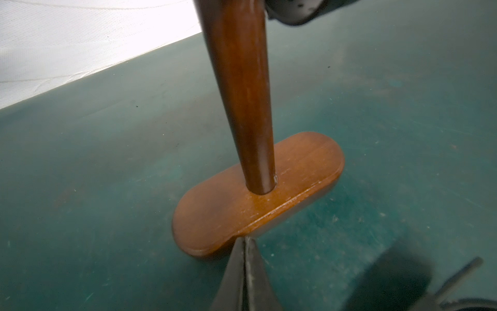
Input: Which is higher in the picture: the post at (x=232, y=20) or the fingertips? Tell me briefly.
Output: In the picture, the post at (x=232, y=20) appears higher than the fingertips.
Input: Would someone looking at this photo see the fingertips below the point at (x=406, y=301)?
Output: No.
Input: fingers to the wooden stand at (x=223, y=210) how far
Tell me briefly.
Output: The distance separating the wooden stand at (x=223, y=210) from the fingertips is 24 mm.
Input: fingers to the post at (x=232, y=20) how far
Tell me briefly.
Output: The distance separating the post at (x=232, y=20) from the fingertips is 96 mm.
